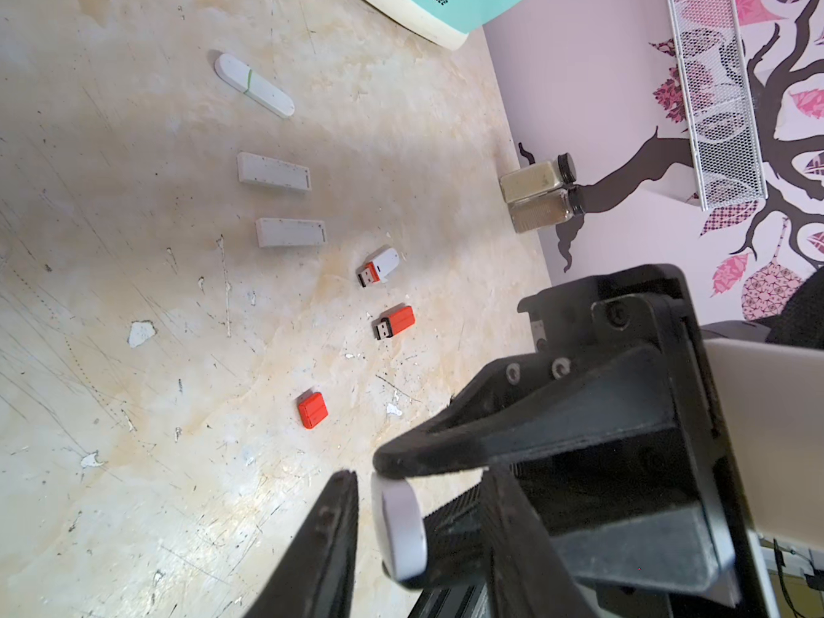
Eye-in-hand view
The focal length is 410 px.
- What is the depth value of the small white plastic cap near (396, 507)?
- Roughly 0.089 metres.
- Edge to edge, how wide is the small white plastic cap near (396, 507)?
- Roughly 0.010 metres.
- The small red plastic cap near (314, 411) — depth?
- Roughly 0.277 metres.
